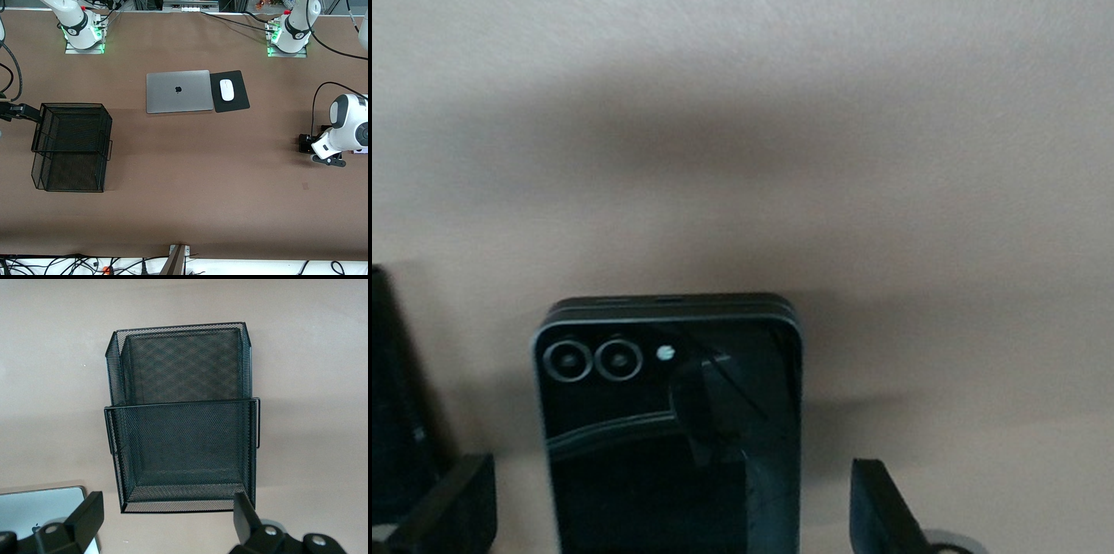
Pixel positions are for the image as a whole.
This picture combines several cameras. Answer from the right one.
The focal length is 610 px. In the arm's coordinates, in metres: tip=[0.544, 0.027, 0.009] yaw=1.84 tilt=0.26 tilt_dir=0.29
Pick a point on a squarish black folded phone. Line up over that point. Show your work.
Squarish black folded phone: pixel (669, 429)
Where the gripper would land: (675, 465)
Offset right in the image ≈ -0.001 m
Offset up in the image ≈ 0.012 m
Image right, in the arm's axes = (cos(yaw), sin(yaw)) = (cos(1.84), sin(1.84)) = (-0.266, 0.964)
Image up, in the arm's axes = (-sin(yaw), cos(yaw)) = (-0.964, -0.266)
Move = offset right × image right + offset up × image up = -0.001 × (-0.266, 0.964) + 0.012 × (-0.964, -0.266) = (-0.011, -0.004) m
Goal = tip + move = (0.544, 0.027) + (-0.011, -0.004) = (0.533, 0.023) m
Distance to move = √((-0.011)² + (-0.004)²) = 0.012 m
Already lined up (within 0.02 m)? 0.012 < 0.02, so yes
